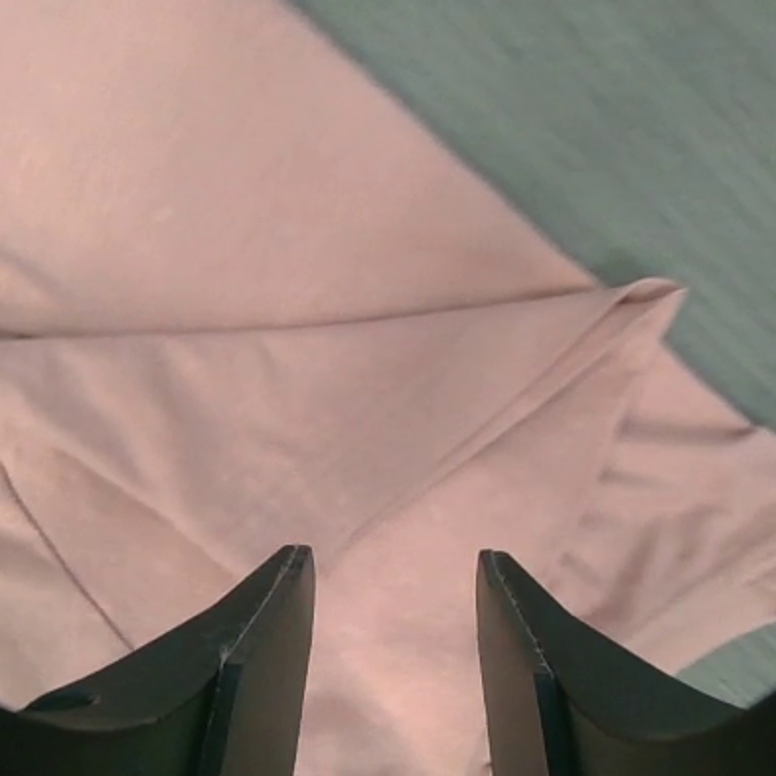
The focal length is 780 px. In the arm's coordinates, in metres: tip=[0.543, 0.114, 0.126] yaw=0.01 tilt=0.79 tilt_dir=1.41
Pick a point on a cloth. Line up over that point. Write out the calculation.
Cloth: pixel (147, 307)
Going straight down, the gripper lands at: (344, 497)
Gap right in the picture ~ -0.060 m
Gap up in the picture ~ 0.059 m
Picture right, in the arm's axes = (cos(yaw), sin(yaw)) = (cos(0.01), sin(0.01)) = (1.000, 0.010)
Picture up, in the arm's axes = (-sin(yaw), cos(yaw)) = (-0.010, 1.000)
Move = gap right * picture right + gap up * picture up = -0.060 * (1.000, 0.010) + 0.059 * (-0.010, 1.000) = (-0.061, 0.058) m
Target = tip + move = (0.543, 0.114) + (-0.061, 0.058) = (0.482, 0.172) m
Distance to move = sqrt((-0.061)**2 + 0.058**2) = 0.084 m
Lined up to begin with (within 0.02 m)? 0.084 >= 0.02, so no
